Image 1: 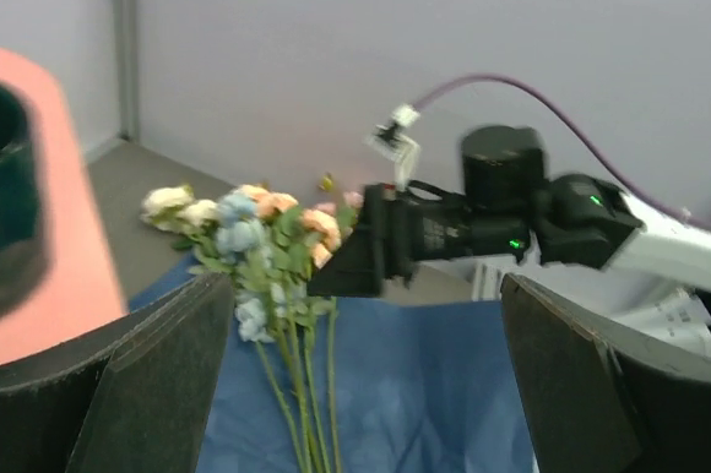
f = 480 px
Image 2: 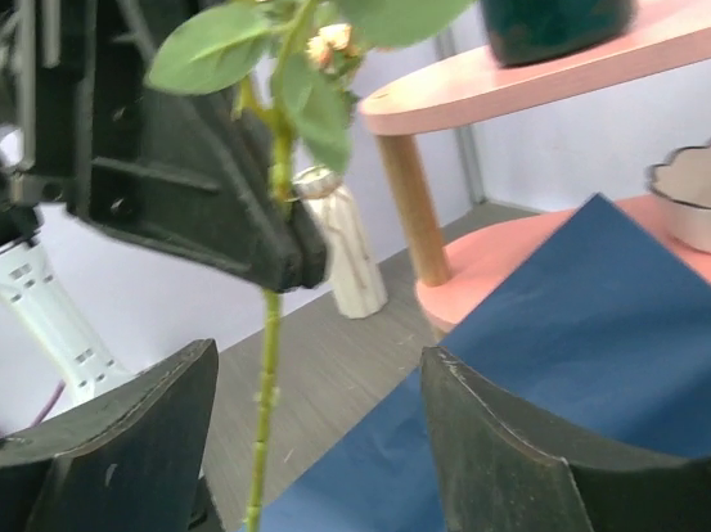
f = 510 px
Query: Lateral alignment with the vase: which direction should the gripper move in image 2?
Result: right
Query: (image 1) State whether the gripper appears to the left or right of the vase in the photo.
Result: right
